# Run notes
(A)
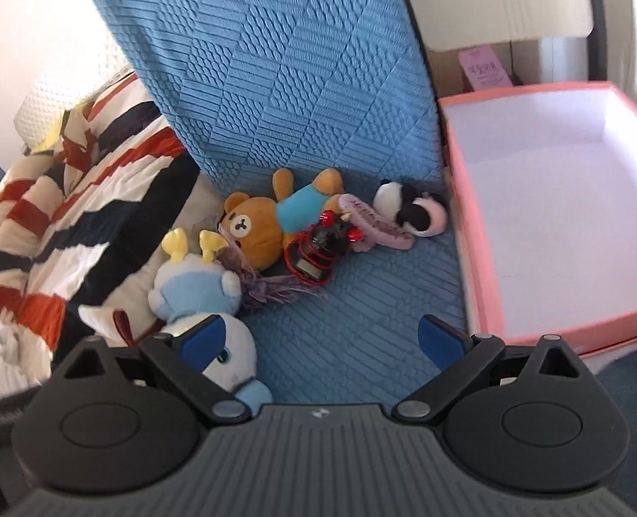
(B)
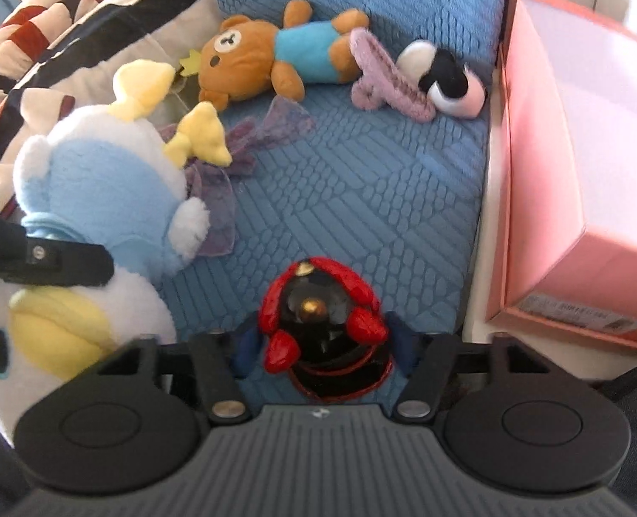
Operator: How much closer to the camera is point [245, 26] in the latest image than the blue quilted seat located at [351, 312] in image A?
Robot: 0.106 m
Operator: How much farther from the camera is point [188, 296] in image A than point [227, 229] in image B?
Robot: 0.100 m
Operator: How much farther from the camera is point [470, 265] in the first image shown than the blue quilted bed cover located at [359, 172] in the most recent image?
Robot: 0.077 m
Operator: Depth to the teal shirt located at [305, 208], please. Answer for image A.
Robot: 0.426 m
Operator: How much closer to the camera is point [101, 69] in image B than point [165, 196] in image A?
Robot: 0.199 m
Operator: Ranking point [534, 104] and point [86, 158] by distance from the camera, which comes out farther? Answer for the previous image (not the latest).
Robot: point [86, 158]
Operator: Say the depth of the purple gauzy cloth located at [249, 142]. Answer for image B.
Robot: 0.287 m
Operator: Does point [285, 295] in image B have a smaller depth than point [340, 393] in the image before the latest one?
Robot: yes
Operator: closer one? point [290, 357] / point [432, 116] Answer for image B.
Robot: point [290, 357]
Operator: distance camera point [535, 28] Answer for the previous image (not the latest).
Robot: 0.264 m
